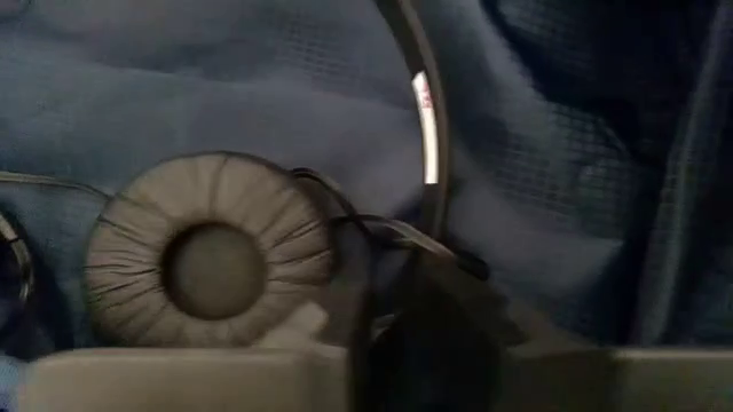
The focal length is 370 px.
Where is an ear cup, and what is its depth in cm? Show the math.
Position in the image: (210, 255)
Opposite edges: (88, 250), (331, 250)
Size in pixels = 331 − 88 = 243 px
Physical size ≈ 6.7 cm
Distance from the camera = focal length × physical size ÷ size in pixels = 370 × 6.7 ÷ 243 = 10.2 cm
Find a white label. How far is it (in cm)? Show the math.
Position in the image: (420, 87)
Opposite edges: (420, 72), (433, 184)
Size in pixels = √((433 − 420)² + (184 − 72)²) = 113 px
Physical size ≈ 3.7 cm
Distance from the camera = focal length × physical size ÷ size in pixels = 370 × 3.7 ÷ 113 = 12.1 cm
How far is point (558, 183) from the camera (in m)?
0.120
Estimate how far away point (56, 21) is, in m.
0.142
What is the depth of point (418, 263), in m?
0.117
